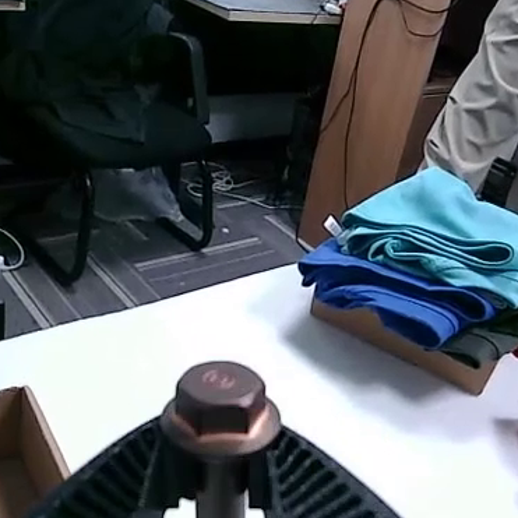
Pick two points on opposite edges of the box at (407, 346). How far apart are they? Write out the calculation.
True size ≈ 13.6 cm
Opposite edges: (312, 307), (487, 379)
Size in the image = √((487 - 312)² + (379 - 307)²) = 189 px
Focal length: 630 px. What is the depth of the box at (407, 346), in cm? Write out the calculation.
Depth = focal length · true size / size in the image = 630 · 13.6 / 189 = 45.3 cm
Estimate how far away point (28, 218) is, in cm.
150.8
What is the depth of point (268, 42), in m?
1.755
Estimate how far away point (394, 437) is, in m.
0.406
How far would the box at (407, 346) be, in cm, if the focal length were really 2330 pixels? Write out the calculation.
Depth = focal length · true size / size in the image = 2330 · 13.6 / 189 = 167.7 cm
